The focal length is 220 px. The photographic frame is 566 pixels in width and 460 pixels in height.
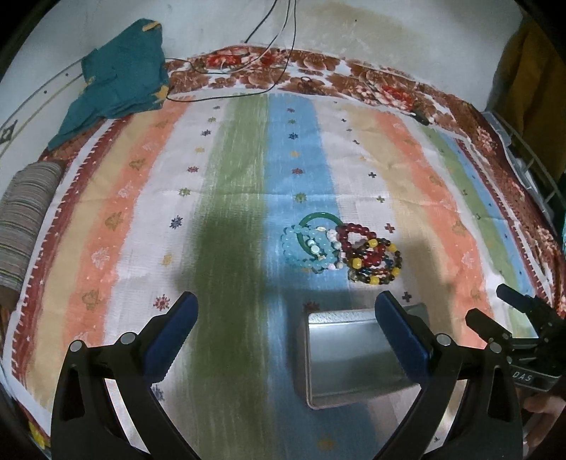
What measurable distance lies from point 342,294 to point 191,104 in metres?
0.577

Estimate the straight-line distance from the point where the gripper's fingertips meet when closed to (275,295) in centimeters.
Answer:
13.1

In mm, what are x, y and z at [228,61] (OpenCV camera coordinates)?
(-222, -653, 614)

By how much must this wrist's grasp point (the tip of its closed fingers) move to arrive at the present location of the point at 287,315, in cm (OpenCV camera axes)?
(0.1, 6.2, 11.3)

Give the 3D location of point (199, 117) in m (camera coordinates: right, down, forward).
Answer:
(-0.208, -0.277, 0.438)

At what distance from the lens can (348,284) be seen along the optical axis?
27.4 centimetres

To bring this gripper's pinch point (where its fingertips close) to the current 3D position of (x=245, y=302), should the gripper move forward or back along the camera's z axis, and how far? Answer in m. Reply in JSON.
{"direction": "forward", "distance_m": 0.112}

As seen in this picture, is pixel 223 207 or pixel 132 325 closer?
pixel 132 325

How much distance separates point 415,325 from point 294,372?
0.178 metres

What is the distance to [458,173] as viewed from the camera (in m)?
0.475

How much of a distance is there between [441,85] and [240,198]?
1137mm

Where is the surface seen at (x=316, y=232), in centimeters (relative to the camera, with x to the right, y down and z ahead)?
(4.2, -0.2, 30.7)

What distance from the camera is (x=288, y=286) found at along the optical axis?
264 mm

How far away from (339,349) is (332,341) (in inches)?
0.52

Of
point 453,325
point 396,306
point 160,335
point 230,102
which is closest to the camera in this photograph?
point 160,335

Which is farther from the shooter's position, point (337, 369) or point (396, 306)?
point (337, 369)

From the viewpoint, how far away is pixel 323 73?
629 mm

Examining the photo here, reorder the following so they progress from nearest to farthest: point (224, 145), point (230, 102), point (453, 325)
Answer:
point (453, 325) < point (224, 145) < point (230, 102)

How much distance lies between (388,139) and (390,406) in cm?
55.6

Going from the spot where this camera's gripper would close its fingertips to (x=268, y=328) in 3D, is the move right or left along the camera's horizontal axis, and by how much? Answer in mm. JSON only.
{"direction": "left", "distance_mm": 21}

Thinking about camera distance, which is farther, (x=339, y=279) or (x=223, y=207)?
(x=223, y=207)

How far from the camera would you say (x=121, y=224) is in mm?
272

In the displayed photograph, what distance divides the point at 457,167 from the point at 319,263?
57.5cm

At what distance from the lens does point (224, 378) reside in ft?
0.619

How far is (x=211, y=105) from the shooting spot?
0.474 m

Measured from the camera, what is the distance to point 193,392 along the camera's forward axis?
0.565 ft

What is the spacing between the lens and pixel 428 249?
1.025 feet
